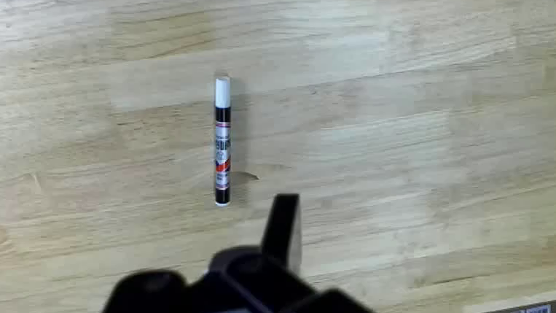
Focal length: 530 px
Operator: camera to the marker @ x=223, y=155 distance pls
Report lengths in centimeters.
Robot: 56.5 centimeters
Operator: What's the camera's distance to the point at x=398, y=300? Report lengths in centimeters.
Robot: 70.1 centimeters
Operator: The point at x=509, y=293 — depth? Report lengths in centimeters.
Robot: 70.5 centimeters
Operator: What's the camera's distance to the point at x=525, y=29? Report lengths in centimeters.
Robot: 51.9 centimeters
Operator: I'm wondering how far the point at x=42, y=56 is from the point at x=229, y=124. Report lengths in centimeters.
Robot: 18.1 centimeters
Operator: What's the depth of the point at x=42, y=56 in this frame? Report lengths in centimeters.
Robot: 52.9 centimeters
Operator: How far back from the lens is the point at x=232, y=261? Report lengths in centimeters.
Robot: 11.8 centimeters
